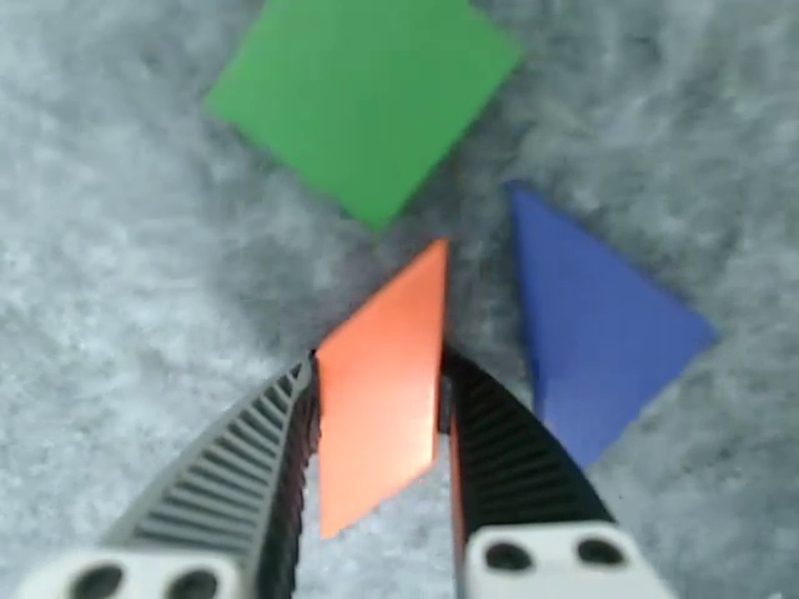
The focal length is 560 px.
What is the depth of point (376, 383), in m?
0.115
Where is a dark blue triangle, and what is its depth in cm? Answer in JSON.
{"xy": [593, 328], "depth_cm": 10.6}
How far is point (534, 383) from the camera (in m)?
0.112
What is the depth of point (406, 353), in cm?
11.2
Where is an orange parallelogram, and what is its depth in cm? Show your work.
Position in the image: (381, 387)
Opposite edges: (318, 385), (439, 391)
Span in the image = √((439 - 318)² + (391 - 385)²) = 121 px
Actual span ≈ 2.5 cm
Depth = focal length · actual span / span in the image = 560 · 2.5 / 121 = 11.6 cm
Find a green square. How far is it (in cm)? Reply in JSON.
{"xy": [362, 94], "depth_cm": 8.8}
